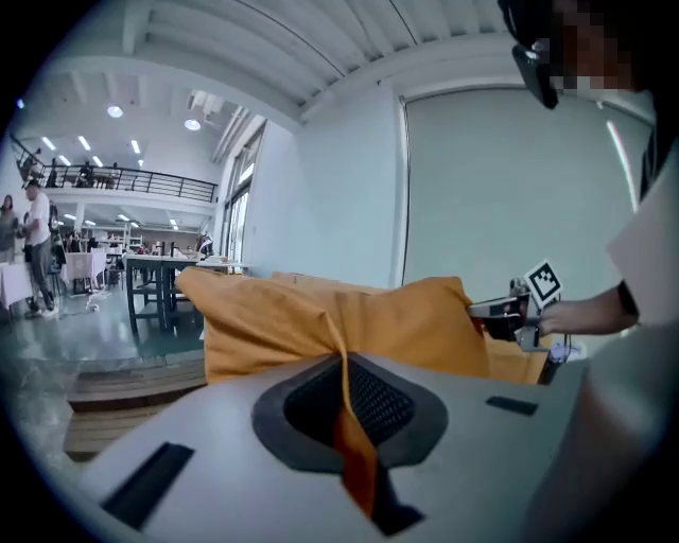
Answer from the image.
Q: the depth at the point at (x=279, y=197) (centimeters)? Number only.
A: 169.5
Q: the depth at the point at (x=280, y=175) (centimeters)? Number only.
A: 171.4
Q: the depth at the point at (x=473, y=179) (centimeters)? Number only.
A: 73.3
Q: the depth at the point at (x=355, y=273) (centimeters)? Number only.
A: 103.3
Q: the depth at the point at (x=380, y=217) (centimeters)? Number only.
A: 92.4
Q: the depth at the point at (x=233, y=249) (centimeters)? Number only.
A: 396.6
